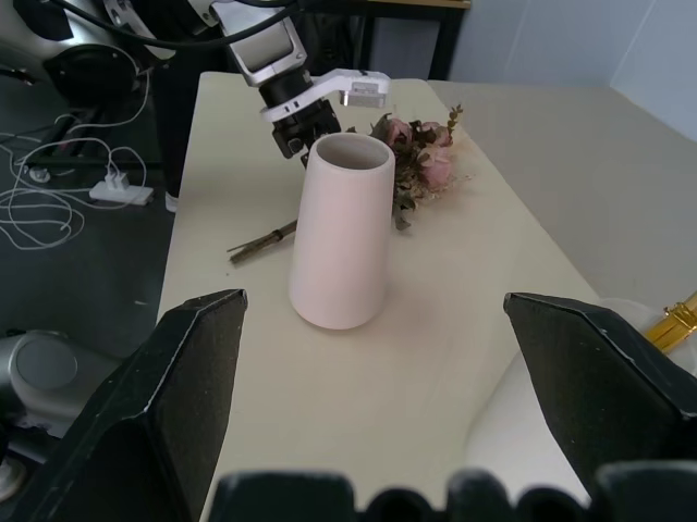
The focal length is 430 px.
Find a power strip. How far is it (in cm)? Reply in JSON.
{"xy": [114, 191], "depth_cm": 166.0}
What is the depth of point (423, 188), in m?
0.48
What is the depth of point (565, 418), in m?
0.08
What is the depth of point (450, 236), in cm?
46.8
